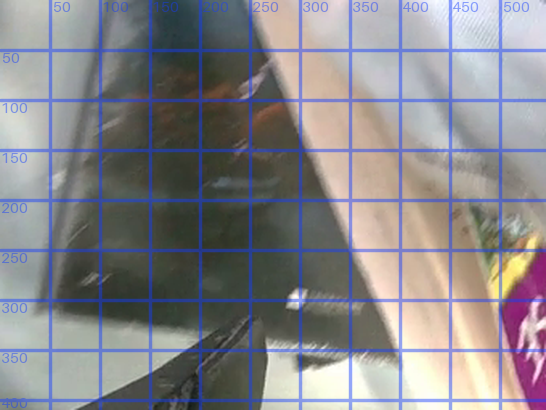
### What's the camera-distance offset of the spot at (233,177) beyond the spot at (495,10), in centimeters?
About 6.7 cm

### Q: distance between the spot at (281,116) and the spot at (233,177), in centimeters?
About 2.2 cm

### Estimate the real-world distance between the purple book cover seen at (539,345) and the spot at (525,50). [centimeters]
About 8.4 cm

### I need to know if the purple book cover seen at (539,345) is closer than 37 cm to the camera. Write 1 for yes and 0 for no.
1

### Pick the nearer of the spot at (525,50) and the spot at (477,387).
The spot at (525,50)

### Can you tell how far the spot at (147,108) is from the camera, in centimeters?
About 20.0 cm

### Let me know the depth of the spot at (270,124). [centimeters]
About 20.3 cm

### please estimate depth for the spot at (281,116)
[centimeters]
About 20.4 cm

